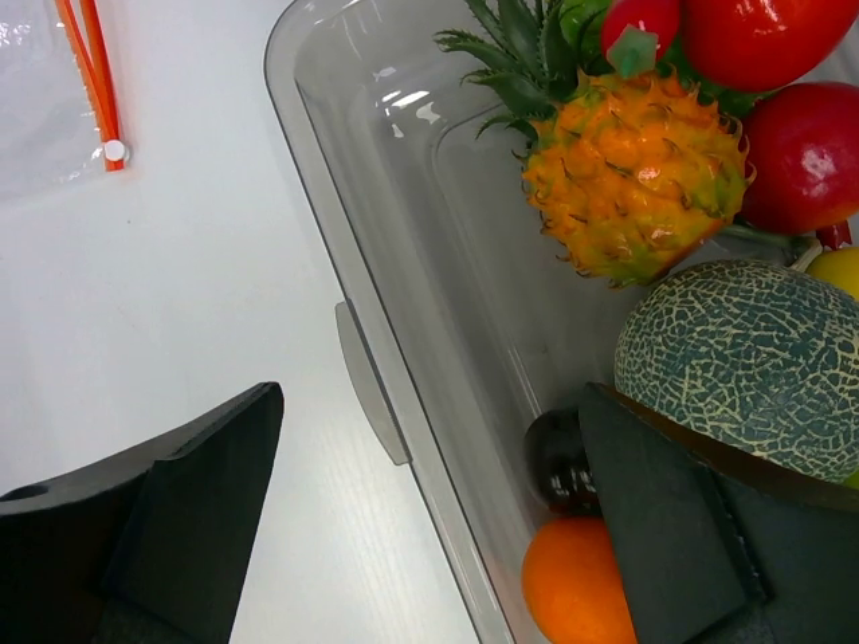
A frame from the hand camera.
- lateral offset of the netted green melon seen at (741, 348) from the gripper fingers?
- About 0.125m right.
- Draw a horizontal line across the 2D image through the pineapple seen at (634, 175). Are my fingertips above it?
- No.
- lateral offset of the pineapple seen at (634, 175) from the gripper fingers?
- About 0.092m right.
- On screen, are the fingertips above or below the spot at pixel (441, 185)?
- The fingertips appear below the spot at pixel (441, 185) in the image.
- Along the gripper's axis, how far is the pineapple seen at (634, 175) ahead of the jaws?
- 0.122m from the fingertips.
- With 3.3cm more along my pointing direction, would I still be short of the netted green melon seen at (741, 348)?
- Yes
